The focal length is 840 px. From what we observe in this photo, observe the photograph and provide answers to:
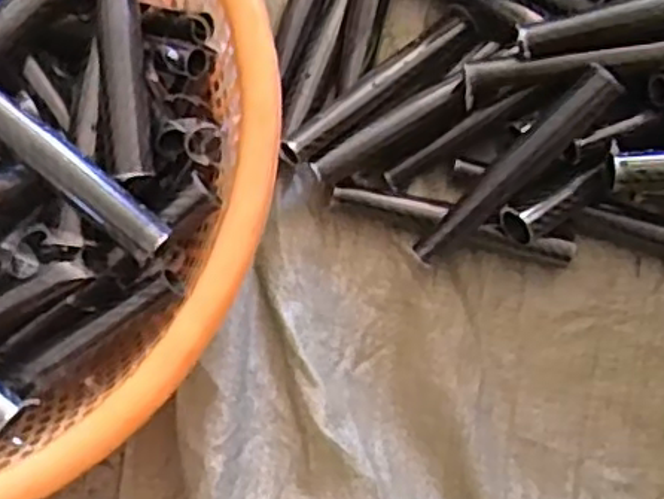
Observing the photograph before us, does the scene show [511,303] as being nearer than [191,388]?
No

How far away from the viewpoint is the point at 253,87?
0.412 m

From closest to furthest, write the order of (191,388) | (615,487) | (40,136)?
(40,136) < (191,388) < (615,487)

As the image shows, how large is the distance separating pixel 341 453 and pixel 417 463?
6.1cm

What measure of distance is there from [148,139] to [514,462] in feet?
0.925

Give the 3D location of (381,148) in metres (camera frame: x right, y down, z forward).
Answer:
(0.030, -0.061, 0.502)

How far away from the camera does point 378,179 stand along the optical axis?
0.512 m

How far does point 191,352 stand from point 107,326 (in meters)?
0.050

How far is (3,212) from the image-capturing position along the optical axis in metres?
0.450

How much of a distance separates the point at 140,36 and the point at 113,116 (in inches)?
1.76

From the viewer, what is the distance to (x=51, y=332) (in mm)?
439

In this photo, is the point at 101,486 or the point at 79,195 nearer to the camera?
the point at 79,195

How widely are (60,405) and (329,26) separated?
27.5 centimetres

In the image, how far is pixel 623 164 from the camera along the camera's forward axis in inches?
18.20

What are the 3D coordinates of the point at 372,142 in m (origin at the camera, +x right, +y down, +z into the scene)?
(0.024, -0.064, 0.498)

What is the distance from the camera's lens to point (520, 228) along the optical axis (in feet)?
1.567

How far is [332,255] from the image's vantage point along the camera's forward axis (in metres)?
0.517

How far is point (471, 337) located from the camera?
20.09 inches

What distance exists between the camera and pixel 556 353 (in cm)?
51.6

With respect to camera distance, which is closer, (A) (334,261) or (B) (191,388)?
(B) (191,388)

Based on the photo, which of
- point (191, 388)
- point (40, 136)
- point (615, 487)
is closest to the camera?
point (40, 136)

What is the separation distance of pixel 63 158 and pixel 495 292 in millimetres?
266

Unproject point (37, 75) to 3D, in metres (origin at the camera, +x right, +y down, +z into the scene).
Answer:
(-0.159, -0.094, 0.448)
